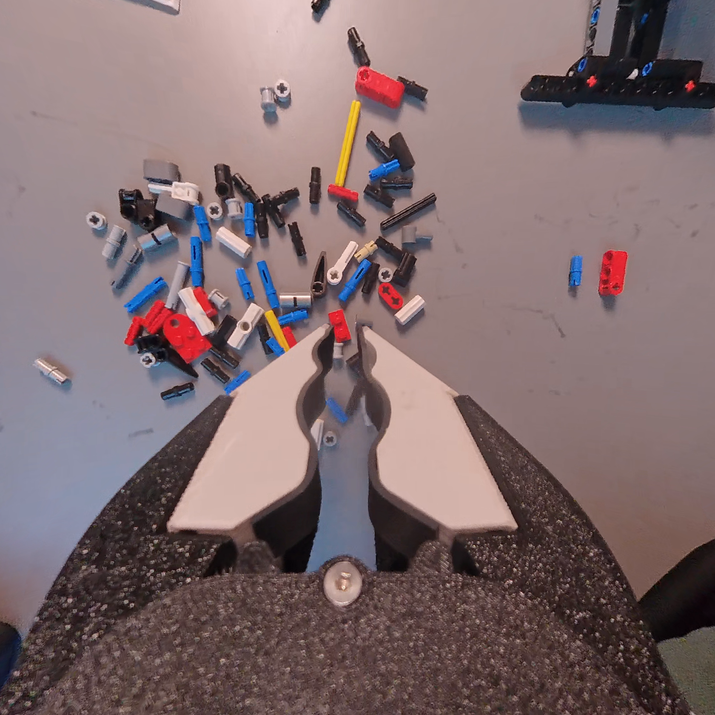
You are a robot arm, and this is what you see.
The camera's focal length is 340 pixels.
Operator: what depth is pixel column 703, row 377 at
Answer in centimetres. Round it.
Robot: 20 cm.
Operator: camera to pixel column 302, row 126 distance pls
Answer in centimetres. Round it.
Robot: 17 cm.
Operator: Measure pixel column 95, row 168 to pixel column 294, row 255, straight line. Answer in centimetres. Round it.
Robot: 10 cm.
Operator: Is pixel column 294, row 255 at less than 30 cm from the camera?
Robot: Yes.
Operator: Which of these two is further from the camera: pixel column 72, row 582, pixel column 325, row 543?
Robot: Pixel column 325, row 543.
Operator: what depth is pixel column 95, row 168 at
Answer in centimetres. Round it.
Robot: 17 cm.
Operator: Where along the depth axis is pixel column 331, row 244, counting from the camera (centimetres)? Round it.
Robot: 18 cm.
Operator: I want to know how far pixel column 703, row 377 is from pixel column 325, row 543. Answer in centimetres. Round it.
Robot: 24 cm.
